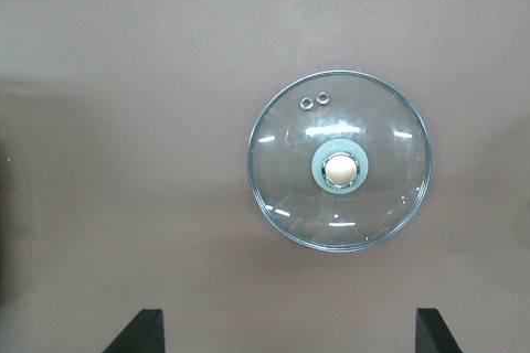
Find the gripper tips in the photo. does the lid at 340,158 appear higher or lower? higher
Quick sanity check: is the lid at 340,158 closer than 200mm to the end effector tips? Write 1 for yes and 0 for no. 0
